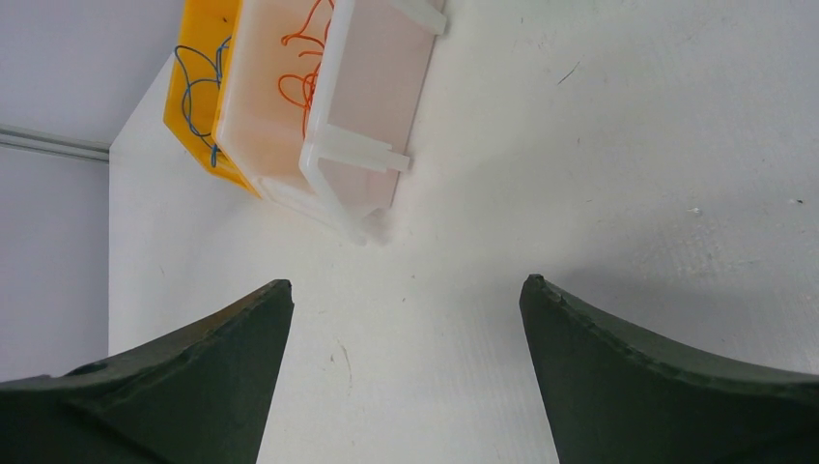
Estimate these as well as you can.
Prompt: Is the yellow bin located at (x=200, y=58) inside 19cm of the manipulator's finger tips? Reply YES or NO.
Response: NO

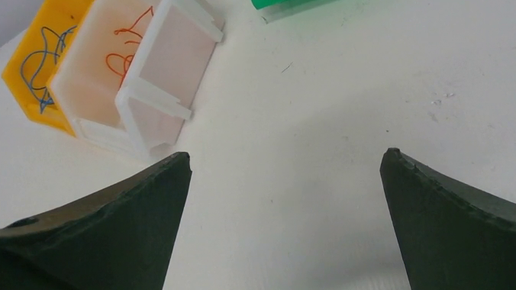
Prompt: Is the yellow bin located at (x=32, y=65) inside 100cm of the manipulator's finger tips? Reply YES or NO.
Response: YES

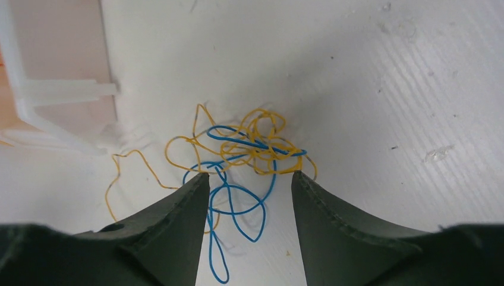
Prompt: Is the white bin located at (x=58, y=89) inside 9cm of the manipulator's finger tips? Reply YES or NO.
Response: NO

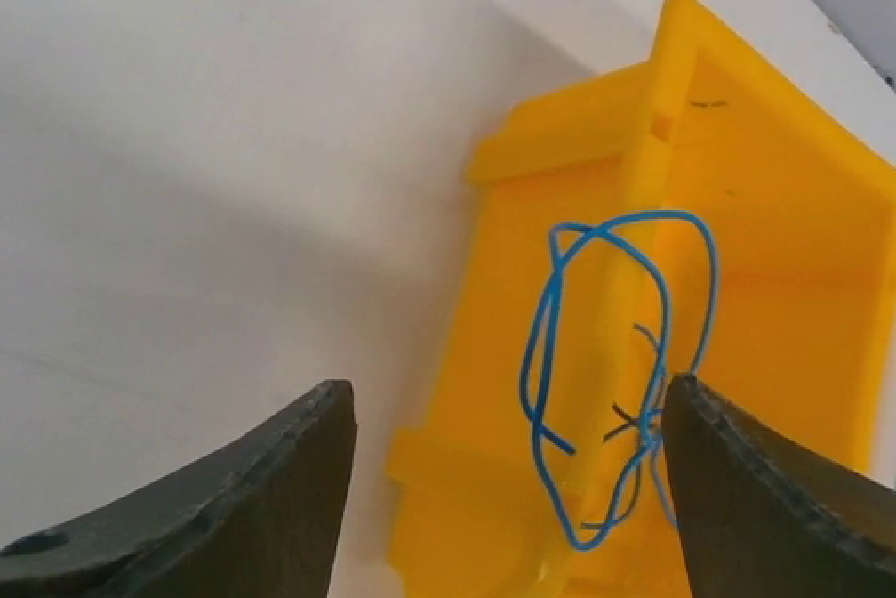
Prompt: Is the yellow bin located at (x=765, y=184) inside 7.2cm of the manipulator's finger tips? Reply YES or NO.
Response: NO

